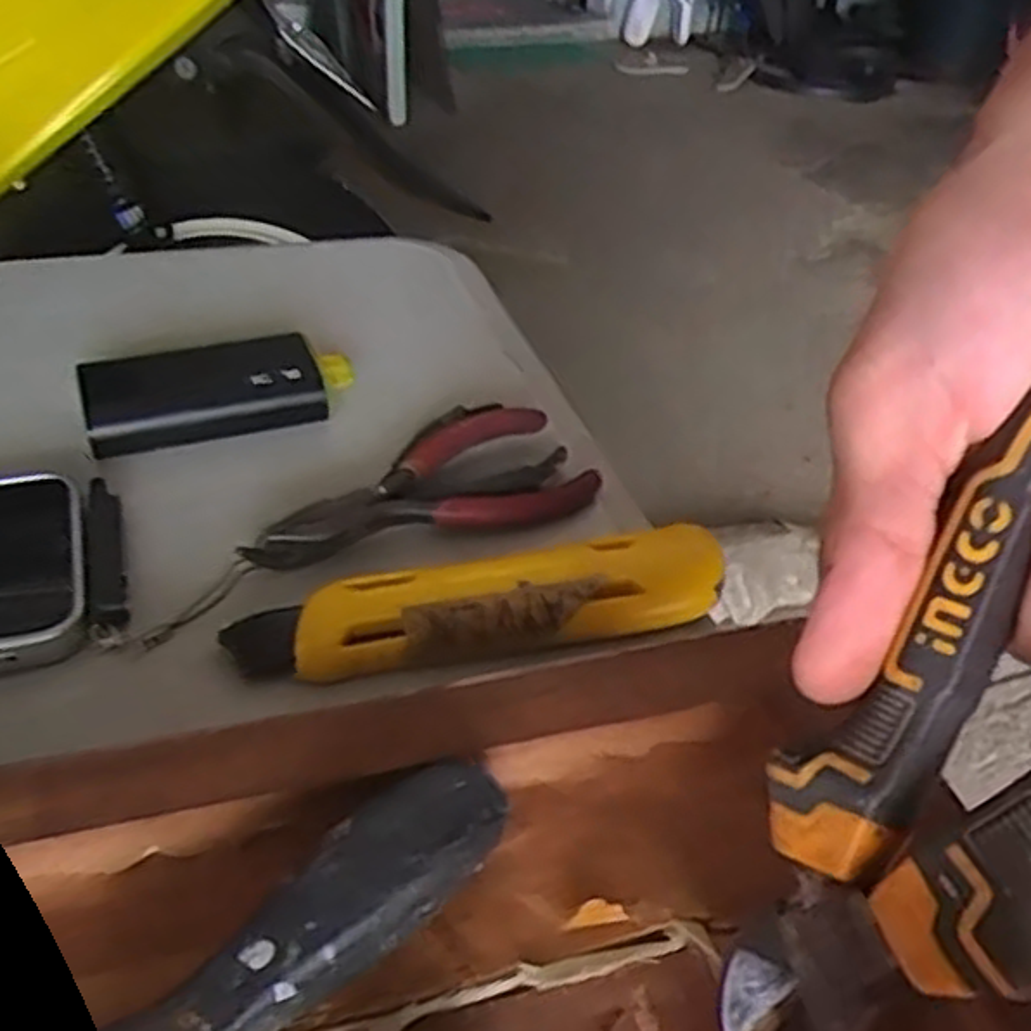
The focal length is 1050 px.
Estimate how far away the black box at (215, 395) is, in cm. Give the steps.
Opposite edges: (82, 413), (352, 373)
True size ~ 9.9 cm
Apparent size = sqrt((352 - 82)**2 + (413 - 373)**2) = 273 px
Distance from the camera = focal length * true size / apparent size = 1050 * 9.9 / 273 = 38.1 cm
